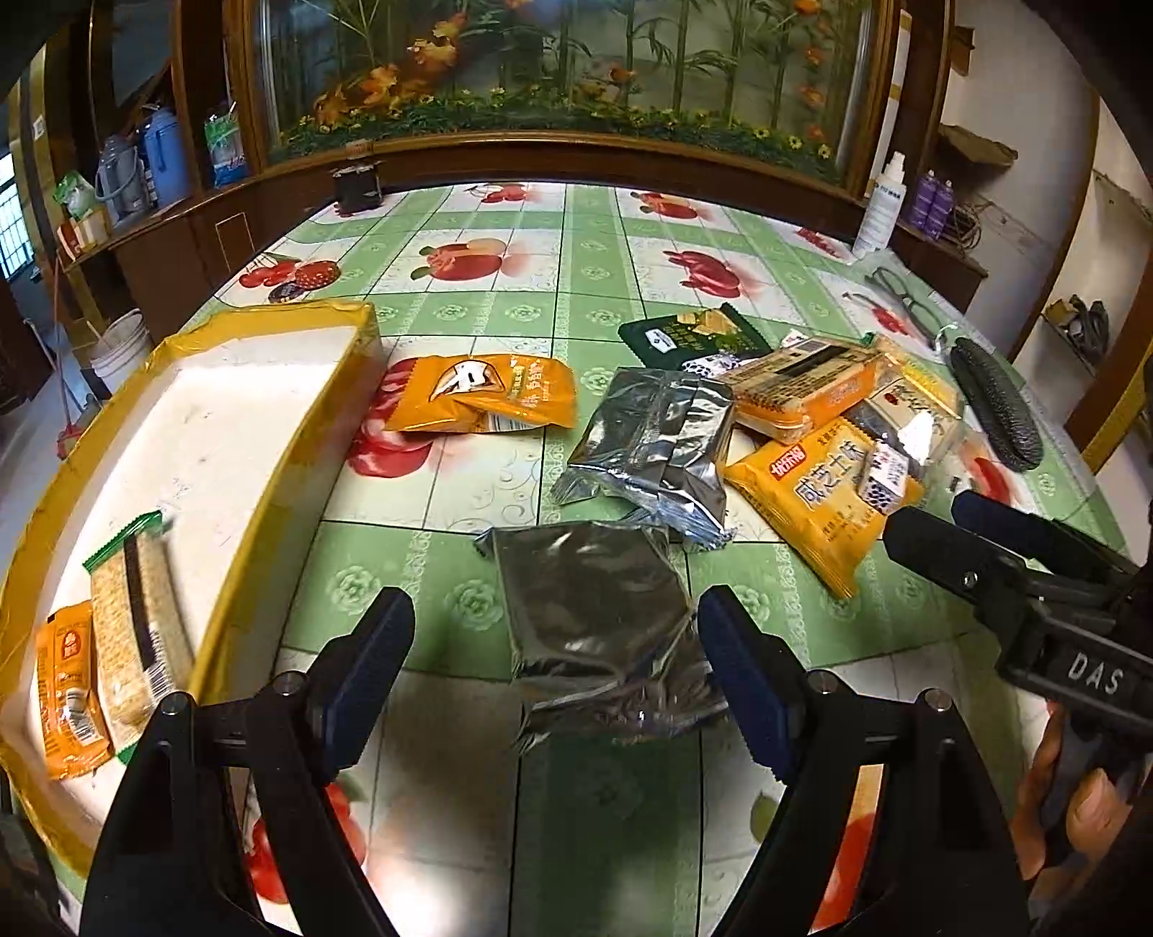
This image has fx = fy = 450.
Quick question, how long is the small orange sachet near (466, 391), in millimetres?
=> 85 millimeters.
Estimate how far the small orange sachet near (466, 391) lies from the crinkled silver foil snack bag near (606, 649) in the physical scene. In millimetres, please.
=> 123 millimeters.
